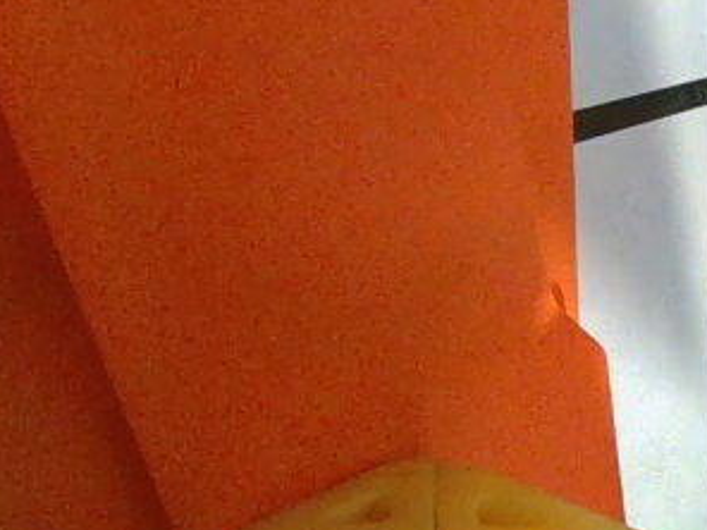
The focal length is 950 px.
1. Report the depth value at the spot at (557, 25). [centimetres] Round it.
10 centimetres
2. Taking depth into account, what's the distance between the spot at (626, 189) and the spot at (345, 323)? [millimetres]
55 millimetres
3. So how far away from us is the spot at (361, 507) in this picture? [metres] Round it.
0.08 metres
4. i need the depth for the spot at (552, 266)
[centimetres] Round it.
11 centimetres
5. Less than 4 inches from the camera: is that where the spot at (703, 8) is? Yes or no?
no
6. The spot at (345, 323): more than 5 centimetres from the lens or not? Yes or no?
yes
